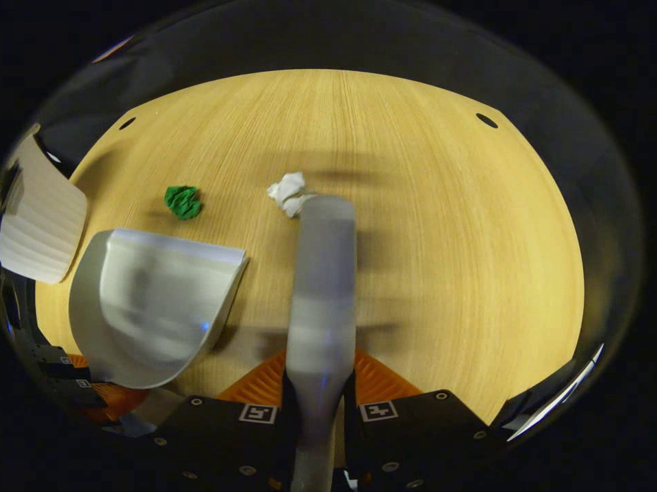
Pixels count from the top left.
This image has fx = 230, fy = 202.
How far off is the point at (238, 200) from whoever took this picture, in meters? 0.185
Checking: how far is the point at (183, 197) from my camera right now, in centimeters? 17.6
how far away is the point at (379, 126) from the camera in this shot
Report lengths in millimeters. 226
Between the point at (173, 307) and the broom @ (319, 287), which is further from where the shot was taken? point at (173, 307)
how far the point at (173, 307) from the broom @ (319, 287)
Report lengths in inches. 5.7
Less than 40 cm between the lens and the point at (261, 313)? Yes
